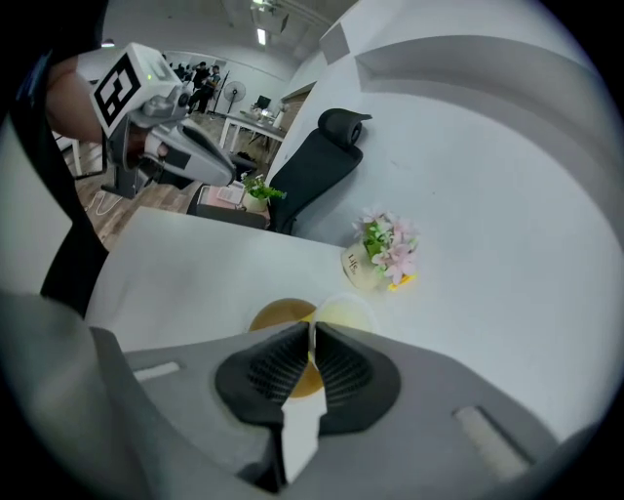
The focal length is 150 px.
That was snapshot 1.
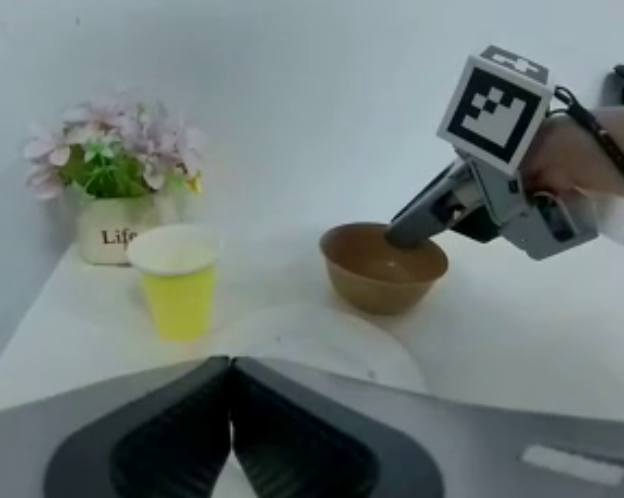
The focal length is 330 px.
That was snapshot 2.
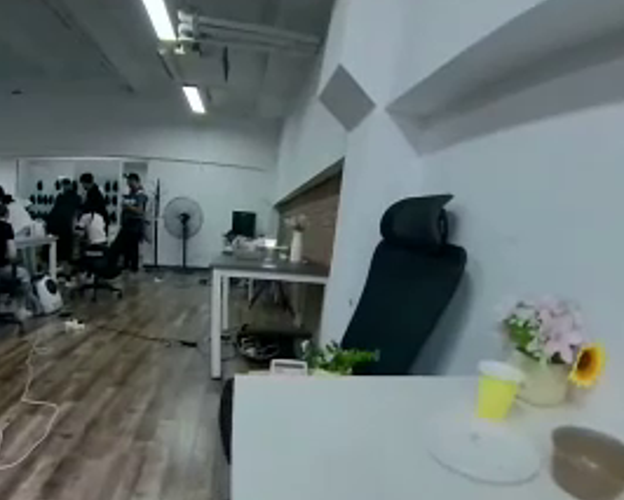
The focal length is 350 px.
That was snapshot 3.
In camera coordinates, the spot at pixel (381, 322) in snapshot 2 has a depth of 299mm.
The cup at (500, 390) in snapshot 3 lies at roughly 433mm from the camera.
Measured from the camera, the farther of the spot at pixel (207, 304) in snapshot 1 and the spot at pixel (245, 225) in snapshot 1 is the spot at pixel (245, 225) in snapshot 1.
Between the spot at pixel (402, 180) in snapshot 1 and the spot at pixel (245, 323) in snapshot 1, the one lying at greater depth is the spot at pixel (402, 180) in snapshot 1.
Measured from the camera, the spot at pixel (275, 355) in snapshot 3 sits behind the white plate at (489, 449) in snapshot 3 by 2263mm.
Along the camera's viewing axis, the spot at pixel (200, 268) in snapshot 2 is 221mm out.
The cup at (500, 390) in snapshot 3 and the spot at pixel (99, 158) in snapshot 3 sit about 5860mm from each other.
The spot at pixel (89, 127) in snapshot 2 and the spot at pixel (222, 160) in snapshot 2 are 194mm apart.
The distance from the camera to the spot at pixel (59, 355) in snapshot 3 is 2302mm.
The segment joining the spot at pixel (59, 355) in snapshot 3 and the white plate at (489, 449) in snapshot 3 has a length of 2915mm.
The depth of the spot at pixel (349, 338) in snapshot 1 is 82mm.
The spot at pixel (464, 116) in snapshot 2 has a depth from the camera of 224mm.
